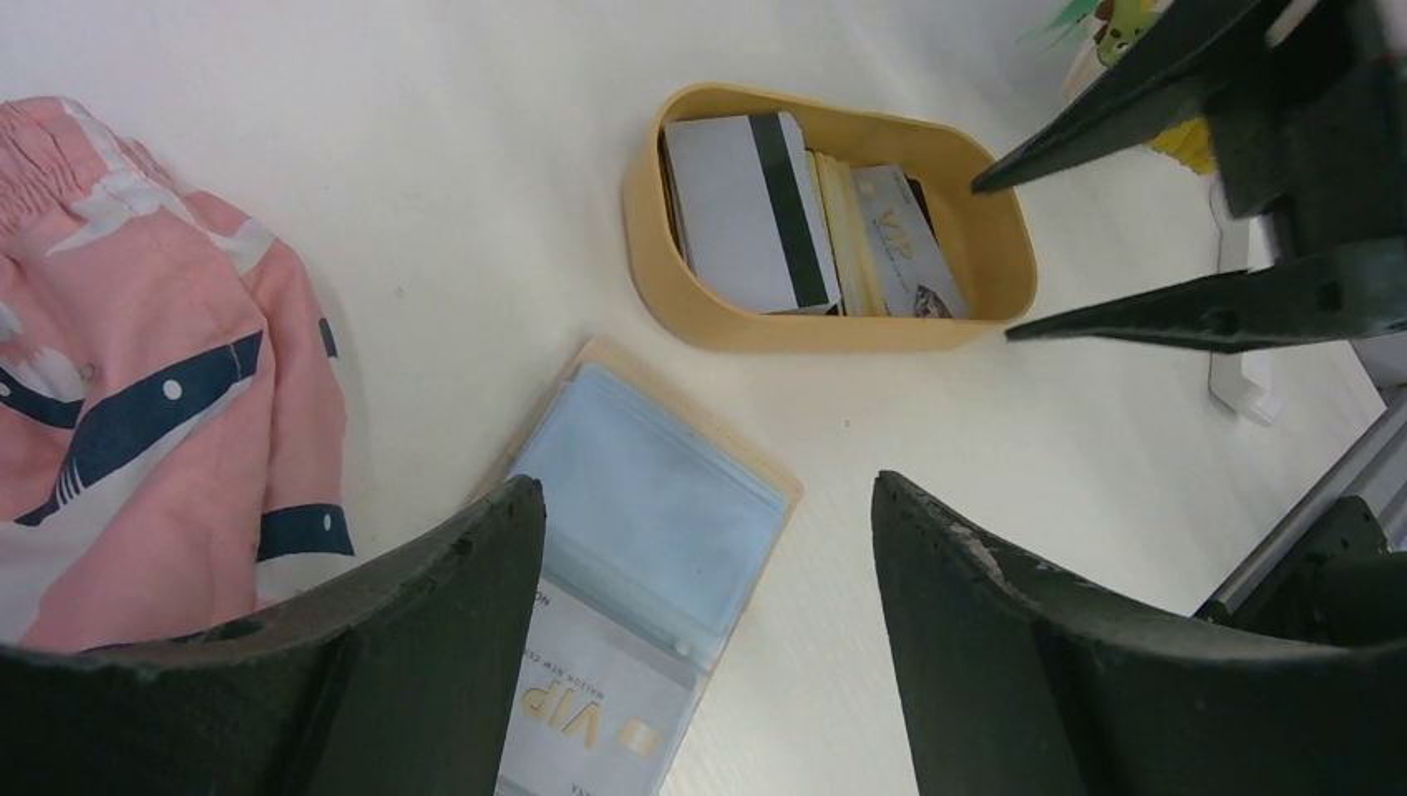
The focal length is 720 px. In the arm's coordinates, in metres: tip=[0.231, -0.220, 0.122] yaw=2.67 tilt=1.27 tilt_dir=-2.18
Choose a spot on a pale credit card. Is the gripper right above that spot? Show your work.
Pale credit card: at (603, 697)
Where the gripper would land: (578, 559)
Offset right in the picture ≈ 0.010 m
Offset up in the picture ≈ -0.043 m
Picture right, in the arm's axes = (cos(yaw), sin(yaw)) = (cos(2.67), sin(2.67)) = (-0.891, 0.454)
Picture up, in the arm's axes = (-sin(yaw), cos(yaw)) = (-0.454, -0.891)
Move = offset right × picture right + offset up × picture up = 0.010 × (-0.891, 0.454) + (-0.043) × (-0.454, -0.891) = (0.011, 0.043) m
Target = tip + move = (0.231, -0.220) + (0.011, 0.043) = (0.242, -0.177) m
Length of the move = √(0.011² + 0.043²) = 0.044 m
Lined up (within 0.02 m)? 0.044 ≥ 0.02, so no
